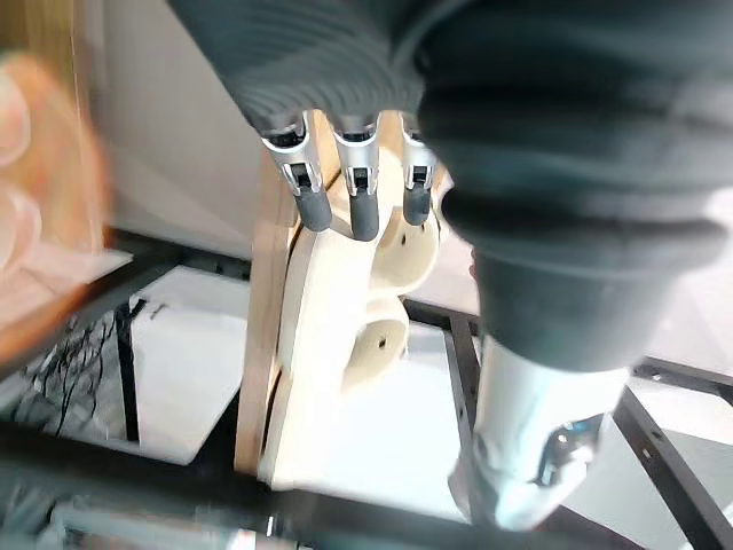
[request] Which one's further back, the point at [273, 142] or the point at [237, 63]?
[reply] The point at [273, 142]
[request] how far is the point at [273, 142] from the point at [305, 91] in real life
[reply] 26 mm
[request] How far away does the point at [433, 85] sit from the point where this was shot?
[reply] 51 mm
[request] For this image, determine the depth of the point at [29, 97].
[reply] 297 mm
